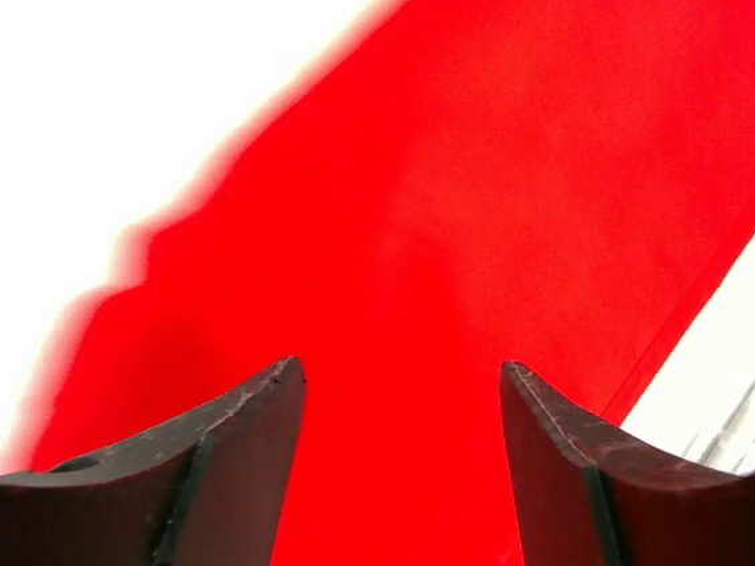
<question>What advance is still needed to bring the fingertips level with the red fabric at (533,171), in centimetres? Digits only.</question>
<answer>12.1</answer>
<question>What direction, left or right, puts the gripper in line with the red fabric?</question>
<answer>right</answer>
